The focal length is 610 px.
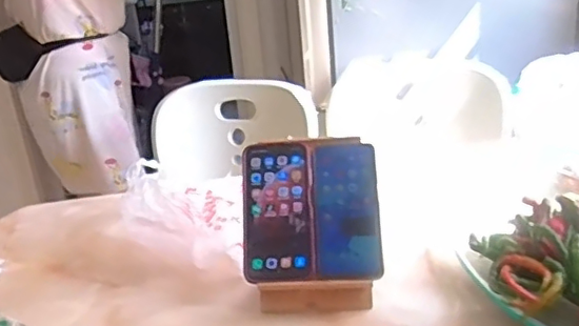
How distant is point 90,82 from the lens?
1.577 metres

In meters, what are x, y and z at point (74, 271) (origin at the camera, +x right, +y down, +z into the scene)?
(-0.287, 0.145, 0.815)

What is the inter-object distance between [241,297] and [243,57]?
1495 millimetres

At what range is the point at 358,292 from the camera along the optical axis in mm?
669

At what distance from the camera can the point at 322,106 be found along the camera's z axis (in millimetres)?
1460

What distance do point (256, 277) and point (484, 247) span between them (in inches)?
10.23

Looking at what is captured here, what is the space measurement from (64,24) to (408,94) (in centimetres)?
88.0

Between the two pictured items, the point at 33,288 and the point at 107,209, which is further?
the point at 107,209

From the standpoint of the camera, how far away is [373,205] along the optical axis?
2.310ft

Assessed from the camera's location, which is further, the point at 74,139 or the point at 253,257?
the point at 74,139

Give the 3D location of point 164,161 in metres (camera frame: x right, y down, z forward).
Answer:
(-0.297, -0.004, 1.454)

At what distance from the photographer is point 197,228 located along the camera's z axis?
2.544 ft

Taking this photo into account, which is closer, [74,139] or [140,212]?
[140,212]

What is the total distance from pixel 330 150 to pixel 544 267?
26.7 centimetres

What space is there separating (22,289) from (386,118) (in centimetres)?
96.0

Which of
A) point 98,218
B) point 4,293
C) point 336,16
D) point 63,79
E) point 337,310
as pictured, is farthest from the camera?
point 63,79

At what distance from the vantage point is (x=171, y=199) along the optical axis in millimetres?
774

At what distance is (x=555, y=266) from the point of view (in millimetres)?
611

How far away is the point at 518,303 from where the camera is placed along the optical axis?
610 millimetres

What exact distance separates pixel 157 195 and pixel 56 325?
0.191m

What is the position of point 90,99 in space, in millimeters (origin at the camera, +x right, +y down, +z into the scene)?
(-516, -165, 1581)

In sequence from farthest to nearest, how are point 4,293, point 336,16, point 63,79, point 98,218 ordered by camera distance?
point 63,79
point 336,16
point 98,218
point 4,293

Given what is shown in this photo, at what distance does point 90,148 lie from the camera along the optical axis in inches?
63.63
